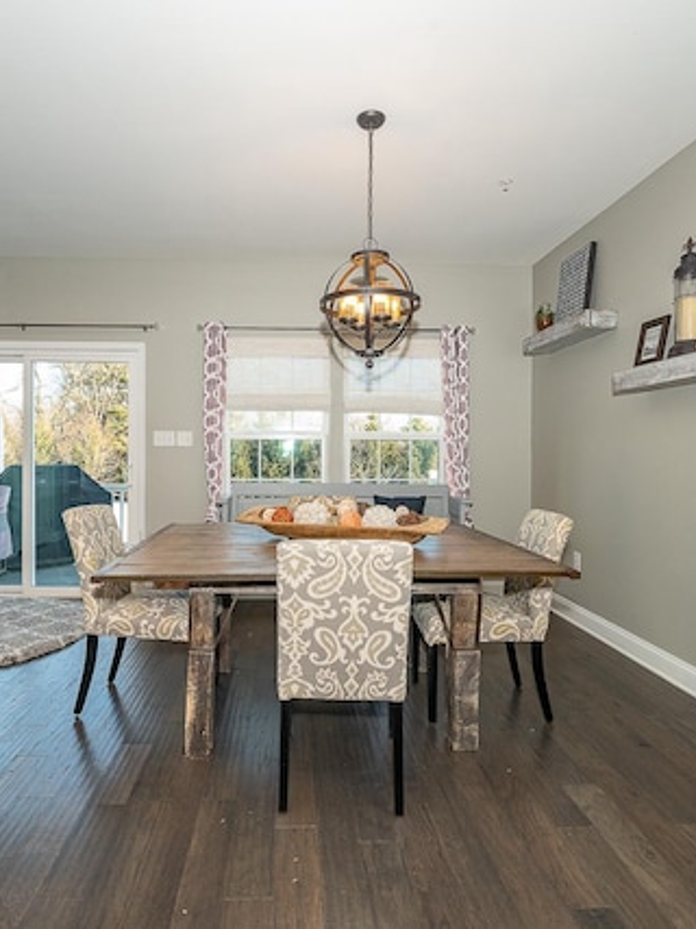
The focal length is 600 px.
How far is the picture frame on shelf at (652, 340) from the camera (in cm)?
316.4
